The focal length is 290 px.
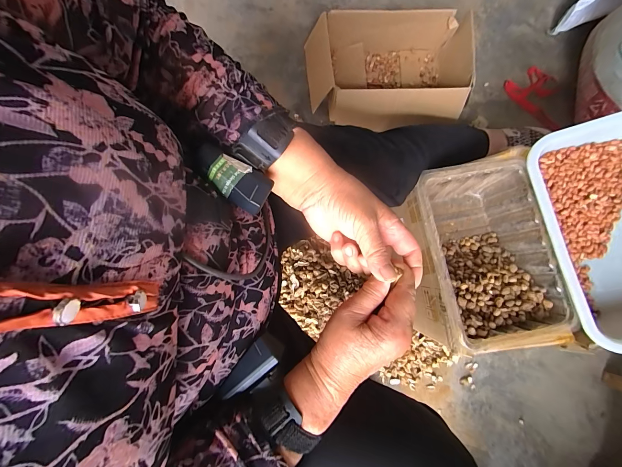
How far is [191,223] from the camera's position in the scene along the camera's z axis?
218 mm

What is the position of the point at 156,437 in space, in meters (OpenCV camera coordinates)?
(-0.088, 0.116, 0.163)

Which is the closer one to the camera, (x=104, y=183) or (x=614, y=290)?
(x=104, y=183)

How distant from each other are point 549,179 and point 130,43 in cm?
65.8

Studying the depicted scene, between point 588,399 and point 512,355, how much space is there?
0.788ft

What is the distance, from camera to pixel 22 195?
0.364 feet

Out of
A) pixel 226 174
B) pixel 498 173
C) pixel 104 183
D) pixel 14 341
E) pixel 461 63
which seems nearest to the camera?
pixel 14 341

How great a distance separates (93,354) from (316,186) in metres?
0.200

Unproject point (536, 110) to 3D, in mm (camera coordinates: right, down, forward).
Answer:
(695, -378, 880)

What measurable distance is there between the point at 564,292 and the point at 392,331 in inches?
18.34

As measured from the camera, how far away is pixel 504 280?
0.556 m

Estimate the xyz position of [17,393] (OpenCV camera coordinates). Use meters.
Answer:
(-0.113, 0.062, 0.110)

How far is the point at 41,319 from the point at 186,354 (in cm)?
11.3

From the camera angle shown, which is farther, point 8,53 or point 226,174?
point 226,174

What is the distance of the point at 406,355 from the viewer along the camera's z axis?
0.723m

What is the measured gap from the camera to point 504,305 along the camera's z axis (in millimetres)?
531

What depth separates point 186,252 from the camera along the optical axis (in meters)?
0.211

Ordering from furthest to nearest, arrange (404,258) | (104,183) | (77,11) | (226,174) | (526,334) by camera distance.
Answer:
1. (526,334)
2. (404,258)
3. (226,174)
4. (77,11)
5. (104,183)

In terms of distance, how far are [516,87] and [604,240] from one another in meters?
0.587

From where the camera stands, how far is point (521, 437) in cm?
74.3

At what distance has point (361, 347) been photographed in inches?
9.86

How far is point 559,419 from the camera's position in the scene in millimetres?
754

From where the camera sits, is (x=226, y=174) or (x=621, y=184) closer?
(x=226, y=174)
